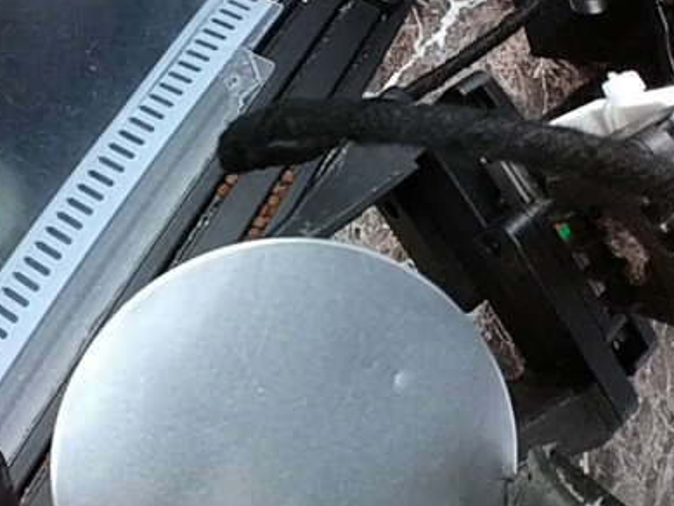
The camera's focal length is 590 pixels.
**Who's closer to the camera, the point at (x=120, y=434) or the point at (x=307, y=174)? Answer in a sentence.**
The point at (x=120, y=434) is closer to the camera.

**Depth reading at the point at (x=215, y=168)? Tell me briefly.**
Estimated at 35.1 centimetres.

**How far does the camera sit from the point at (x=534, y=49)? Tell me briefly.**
Somewhere near 22.5 centimetres.

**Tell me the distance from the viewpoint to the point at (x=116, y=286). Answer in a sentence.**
The camera is 31.4 centimetres from the point at (x=116, y=286).

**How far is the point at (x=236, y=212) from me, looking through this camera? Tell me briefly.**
Close to 34.5 centimetres.

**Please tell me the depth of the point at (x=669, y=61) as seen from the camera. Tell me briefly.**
Approximately 16.4 centimetres.

